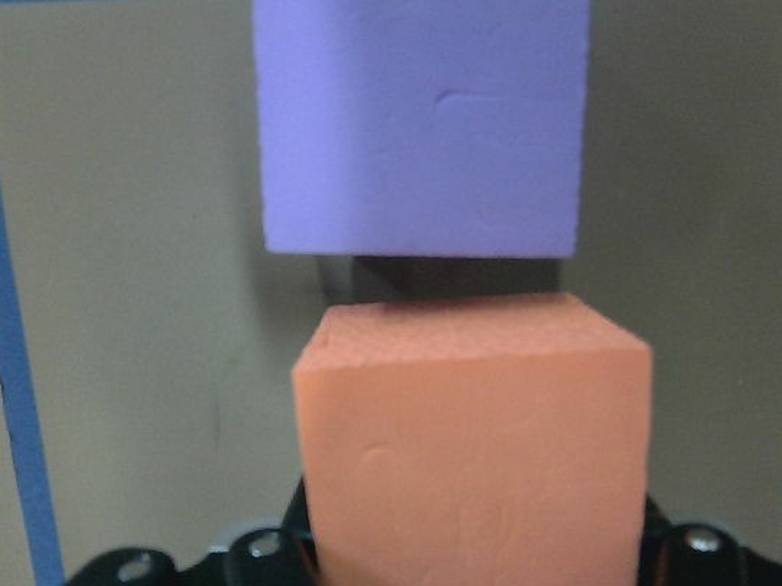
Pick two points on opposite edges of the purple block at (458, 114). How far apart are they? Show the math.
Real size ≈ 5.8 cm
Edges: (260, 114), (582, 114)
Size in pixels = 582 - 260 = 322 px
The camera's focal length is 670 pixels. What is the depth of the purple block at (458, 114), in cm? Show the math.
Depth = focal length · real size / size in pixels = 670 · 5.8 / 322 = 12.1 cm
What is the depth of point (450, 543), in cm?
11.7
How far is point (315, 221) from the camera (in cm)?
12.6
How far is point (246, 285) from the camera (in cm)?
19.3
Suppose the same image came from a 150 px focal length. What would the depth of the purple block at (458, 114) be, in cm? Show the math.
Depth = focal length · real size / size in pixels = 150 · 5.8 / 322 = 2.7 cm
